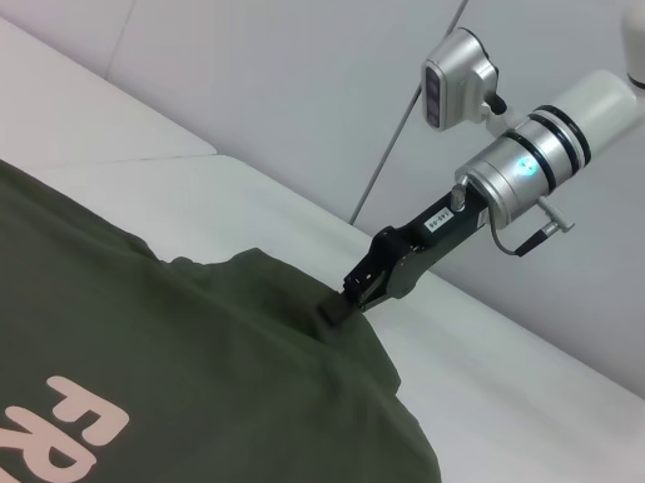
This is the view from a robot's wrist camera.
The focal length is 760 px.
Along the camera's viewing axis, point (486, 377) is 664 mm out.
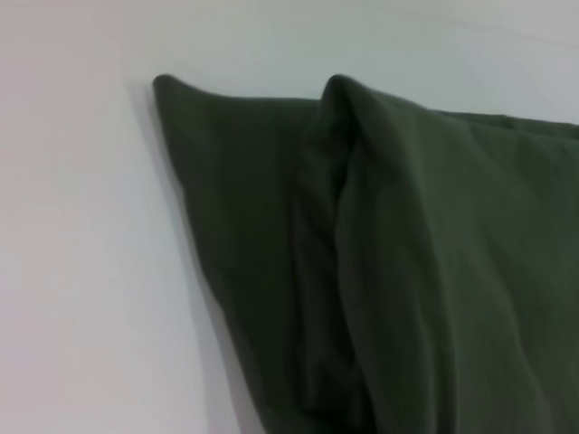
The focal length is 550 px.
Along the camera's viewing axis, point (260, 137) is 288 mm out.
